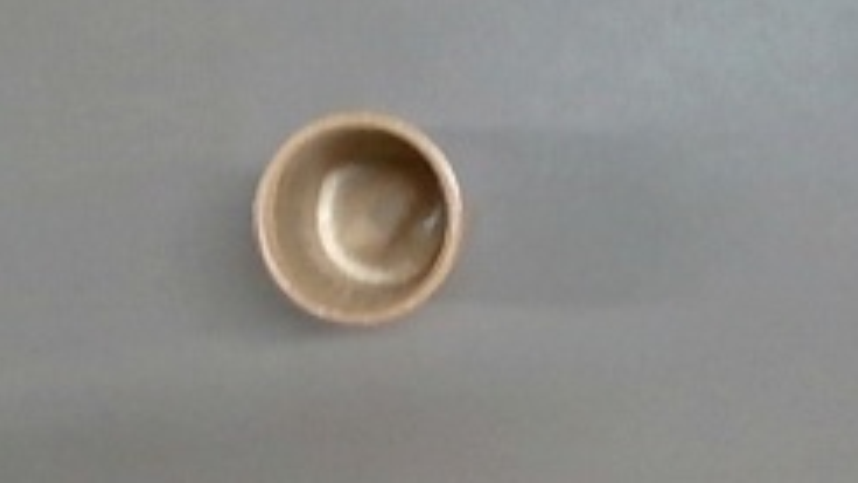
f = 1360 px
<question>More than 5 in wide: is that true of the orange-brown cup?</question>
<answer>no</answer>
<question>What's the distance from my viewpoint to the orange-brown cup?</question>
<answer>25.0 in</answer>
